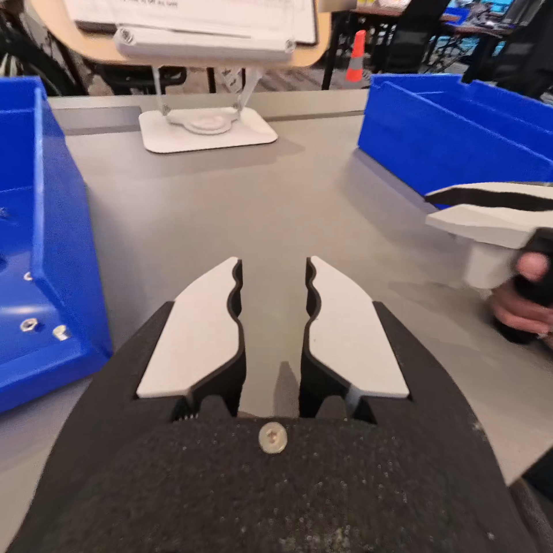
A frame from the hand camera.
Q1. The white stand at pixel <209, 128> from the blue bin at pixel <45, 209>, distance? Use a full sentence.
A1. Measured point to point, the white stand at pixel <209, 128> and the blue bin at pixel <45, 209> are 14.3 inches apart.

Q2. distance from camera to the white stand at pixel <209, 128>? Use a full sentence.
A2. Along the camera's viewing axis, the white stand at pixel <209, 128> is 16.1 inches out.

Q3. what's the real distance the silver nut at pixel <29, 324> to the grey table at pixel <209, 203>
Use a full sentence.
A3. The distance separating the silver nut at pixel <29, 324> and the grey table at pixel <209, 203> is roughly 8.1 inches.

